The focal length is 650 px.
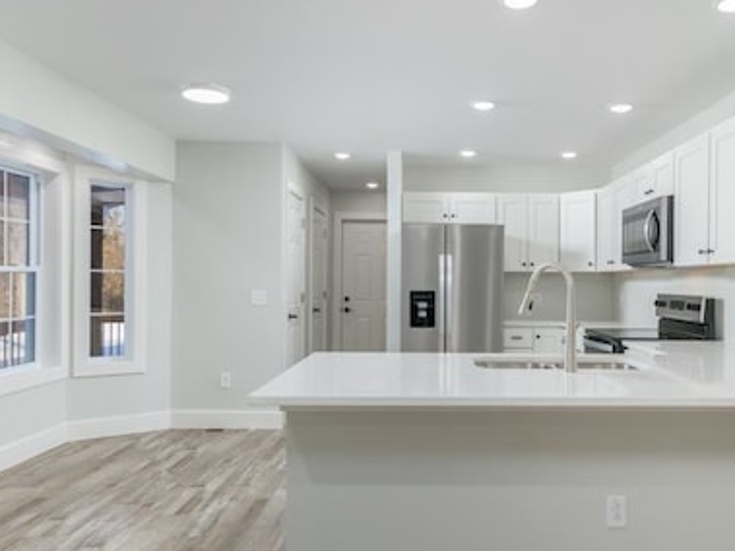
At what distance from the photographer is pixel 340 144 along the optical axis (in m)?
5.25

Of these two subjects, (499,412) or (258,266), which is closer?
(499,412)

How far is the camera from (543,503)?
2236mm

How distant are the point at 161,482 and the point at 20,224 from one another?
6.87ft

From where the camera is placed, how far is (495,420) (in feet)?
7.38

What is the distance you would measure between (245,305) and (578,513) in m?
3.62

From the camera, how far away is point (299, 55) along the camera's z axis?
127 inches

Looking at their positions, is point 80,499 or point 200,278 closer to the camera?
point 80,499

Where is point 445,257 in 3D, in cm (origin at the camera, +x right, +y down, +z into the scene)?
(64, -15, 526)

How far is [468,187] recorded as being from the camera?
6.13 metres

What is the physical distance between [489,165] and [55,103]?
3.61 m

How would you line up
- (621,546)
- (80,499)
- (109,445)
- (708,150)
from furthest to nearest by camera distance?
(109,445)
(80,499)
(708,150)
(621,546)

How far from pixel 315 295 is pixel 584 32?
15.2 feet

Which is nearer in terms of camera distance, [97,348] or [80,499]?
[80,499]

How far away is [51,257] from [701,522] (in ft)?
14.8

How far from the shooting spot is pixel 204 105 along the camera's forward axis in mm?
4250

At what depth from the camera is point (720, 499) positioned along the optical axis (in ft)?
7.12

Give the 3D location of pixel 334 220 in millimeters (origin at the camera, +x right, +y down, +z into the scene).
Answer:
(-357, -635, 7680)

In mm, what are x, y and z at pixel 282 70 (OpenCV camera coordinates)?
(-428, -1057, 3487)

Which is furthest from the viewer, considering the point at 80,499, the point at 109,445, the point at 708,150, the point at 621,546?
the point at 109,445

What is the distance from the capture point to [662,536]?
219 centimetres

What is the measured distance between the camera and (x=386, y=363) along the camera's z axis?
8.96 ft

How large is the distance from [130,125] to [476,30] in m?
2.73
